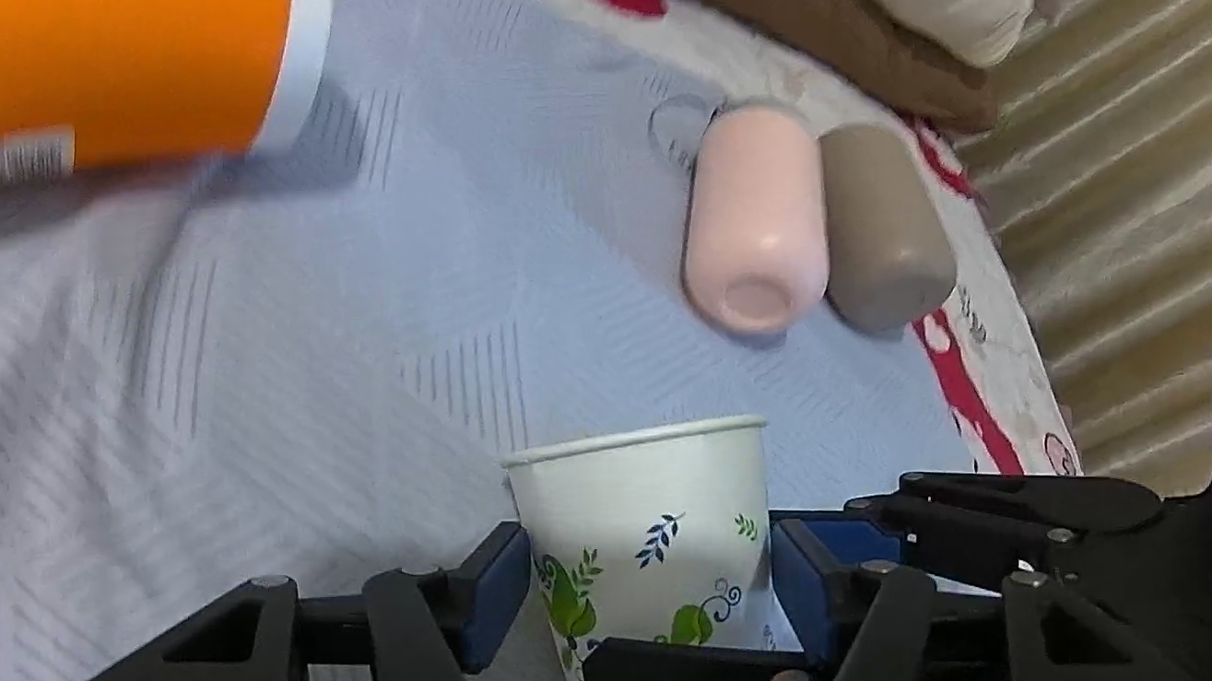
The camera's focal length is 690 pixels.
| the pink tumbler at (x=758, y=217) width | 0.060m. |
